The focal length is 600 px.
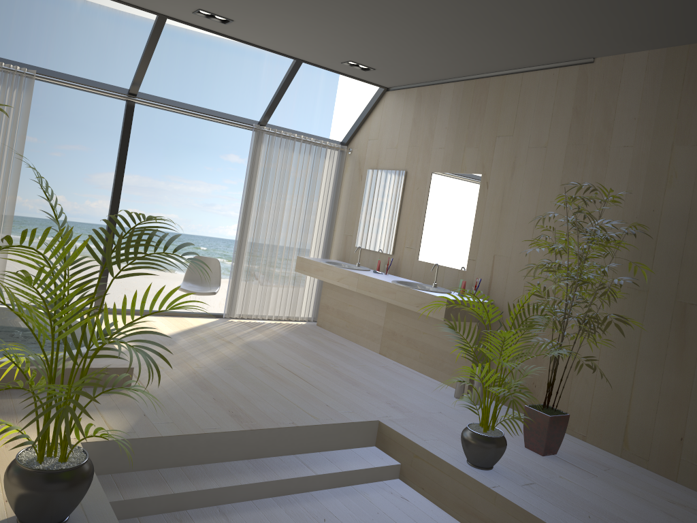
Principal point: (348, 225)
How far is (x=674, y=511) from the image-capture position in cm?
323

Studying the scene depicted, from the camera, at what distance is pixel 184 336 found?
5.41 metres

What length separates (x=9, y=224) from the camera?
5180 millimetres

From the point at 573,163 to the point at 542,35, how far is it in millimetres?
987

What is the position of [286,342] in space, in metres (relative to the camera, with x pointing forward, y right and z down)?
(5.79, -0.60, 1.13)

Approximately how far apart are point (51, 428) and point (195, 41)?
47.5 feet

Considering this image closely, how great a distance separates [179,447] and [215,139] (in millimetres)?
13855

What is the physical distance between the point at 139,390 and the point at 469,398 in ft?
6.72

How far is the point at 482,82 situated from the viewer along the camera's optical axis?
544 cm

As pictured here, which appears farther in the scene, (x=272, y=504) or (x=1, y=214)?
(x=1, y=214)

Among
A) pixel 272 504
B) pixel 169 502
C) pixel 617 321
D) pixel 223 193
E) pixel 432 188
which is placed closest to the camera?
pixel 169 502

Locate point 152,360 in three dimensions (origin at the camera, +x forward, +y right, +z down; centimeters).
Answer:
(210, -68, 47)

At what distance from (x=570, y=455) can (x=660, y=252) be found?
144 cm

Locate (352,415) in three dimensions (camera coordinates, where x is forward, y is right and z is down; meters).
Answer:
(3.96, 0.03, 1.25)

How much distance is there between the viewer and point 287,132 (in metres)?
6.70

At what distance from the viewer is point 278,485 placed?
324 centimetres

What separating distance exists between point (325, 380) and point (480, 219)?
1918 mm

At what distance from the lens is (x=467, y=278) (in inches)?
209

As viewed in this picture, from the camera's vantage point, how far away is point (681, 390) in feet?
12.2

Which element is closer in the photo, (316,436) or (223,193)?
(316,436)

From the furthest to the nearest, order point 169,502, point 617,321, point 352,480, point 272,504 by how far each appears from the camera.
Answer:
point 617,321
point 352,480
point 272,504
point 169,502

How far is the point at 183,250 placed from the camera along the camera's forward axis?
1623cm

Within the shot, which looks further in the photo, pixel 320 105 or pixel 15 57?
pixel 320 105
